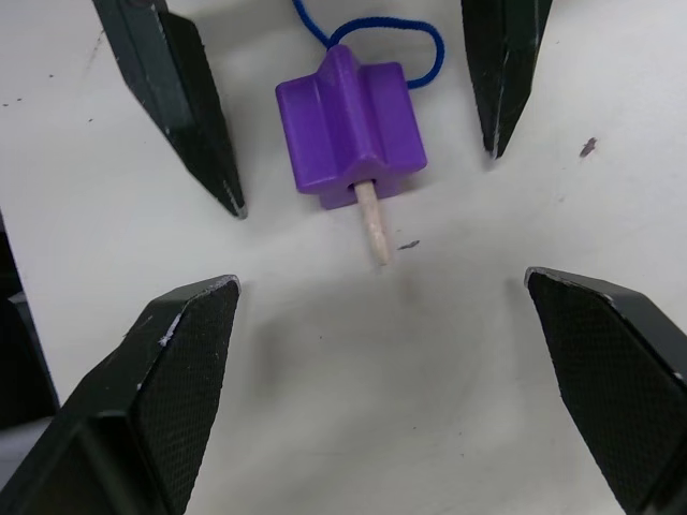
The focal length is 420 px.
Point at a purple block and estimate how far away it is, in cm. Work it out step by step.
Location: (351, 131)
Opposite edges: (333, 47), (362, 179)
Span in the image = √((362 − 333)² + (179 − 47)²) = 135 px
True span ≈ 3.2 cm
Depth = focal length × true span / span in the image = 420 × 3.2 / 135 = 10.0 cm
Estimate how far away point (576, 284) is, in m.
0.081
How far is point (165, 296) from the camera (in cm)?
7.9
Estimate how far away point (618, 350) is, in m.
0.069
